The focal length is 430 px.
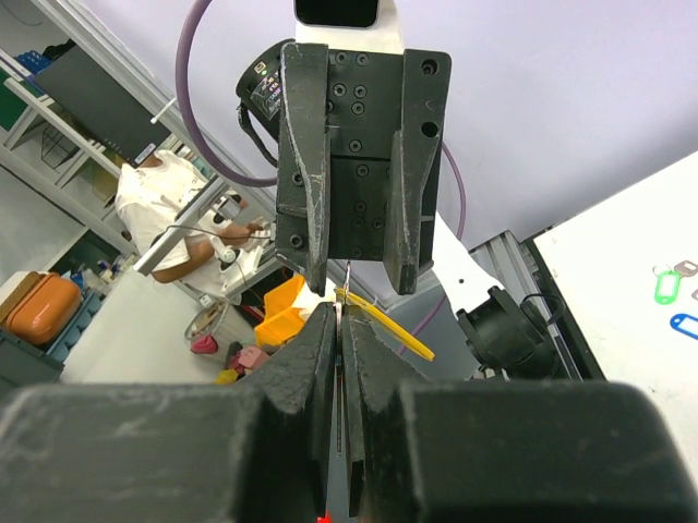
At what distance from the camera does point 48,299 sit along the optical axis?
205.9 cm

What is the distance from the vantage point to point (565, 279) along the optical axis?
2.054ft

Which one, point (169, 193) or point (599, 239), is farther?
point (169, 193)

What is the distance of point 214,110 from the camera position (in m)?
0.645

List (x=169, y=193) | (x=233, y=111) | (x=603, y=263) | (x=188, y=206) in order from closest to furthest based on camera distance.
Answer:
(x=603, y=263), (x=233, y=111), (x=188, y=206), (x=169, y=193)

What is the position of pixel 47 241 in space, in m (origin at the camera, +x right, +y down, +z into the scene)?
(-1.830, -0.114, 2.597)

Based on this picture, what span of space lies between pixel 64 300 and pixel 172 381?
74.0cm

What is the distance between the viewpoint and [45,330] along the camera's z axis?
1.989 m

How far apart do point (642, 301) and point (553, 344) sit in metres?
0.120

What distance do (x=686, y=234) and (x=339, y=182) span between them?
555mm

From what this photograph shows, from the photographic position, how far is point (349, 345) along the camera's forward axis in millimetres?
105

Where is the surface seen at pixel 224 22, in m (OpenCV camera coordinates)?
(-0.165, -0.320, 0.572)

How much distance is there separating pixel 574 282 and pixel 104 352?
2.353m

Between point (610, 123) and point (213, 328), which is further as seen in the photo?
point (213, 328)

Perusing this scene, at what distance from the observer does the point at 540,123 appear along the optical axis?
654 mm

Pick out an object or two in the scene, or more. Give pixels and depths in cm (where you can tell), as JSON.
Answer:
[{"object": "blue tag", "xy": [686, 323], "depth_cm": 47.8}, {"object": "keyring", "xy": [346, 286]}, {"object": "green tag", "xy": [665, 286], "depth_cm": 52.1}]

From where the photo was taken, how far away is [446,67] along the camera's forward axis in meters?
0.192

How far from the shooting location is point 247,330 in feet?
9.315
